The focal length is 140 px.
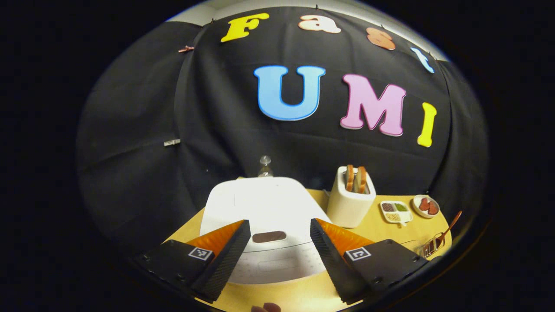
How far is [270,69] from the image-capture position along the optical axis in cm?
53.2

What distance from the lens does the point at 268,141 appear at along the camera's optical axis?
0.673 m

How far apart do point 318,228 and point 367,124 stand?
616mm

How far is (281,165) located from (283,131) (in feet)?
0.645

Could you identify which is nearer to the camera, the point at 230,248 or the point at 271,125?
the point at 230,248

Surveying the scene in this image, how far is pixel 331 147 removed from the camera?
620 mm

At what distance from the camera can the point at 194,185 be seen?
817mm

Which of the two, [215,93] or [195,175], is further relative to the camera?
[195,175]

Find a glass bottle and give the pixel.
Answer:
(264,166)

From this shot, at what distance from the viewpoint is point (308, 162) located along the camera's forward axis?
675 millimetres

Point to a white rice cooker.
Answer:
[264, 208]

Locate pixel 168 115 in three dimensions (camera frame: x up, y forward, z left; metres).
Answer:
(0.287, 0.584, 0.645)

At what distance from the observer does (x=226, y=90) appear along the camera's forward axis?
1.973 feet

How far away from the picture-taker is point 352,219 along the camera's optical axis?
35.4 cm

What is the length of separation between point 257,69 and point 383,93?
626 millimetres

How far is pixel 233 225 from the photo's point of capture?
12.8 cm

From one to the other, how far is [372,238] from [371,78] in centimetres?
75.1

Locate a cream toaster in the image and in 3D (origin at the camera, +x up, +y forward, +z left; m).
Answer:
(350,200), at (-0.132, 0.335, -0.203)

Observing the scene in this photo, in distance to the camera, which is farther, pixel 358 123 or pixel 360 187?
pixel 358 123

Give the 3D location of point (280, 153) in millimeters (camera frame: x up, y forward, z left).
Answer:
(33, 684, -13)
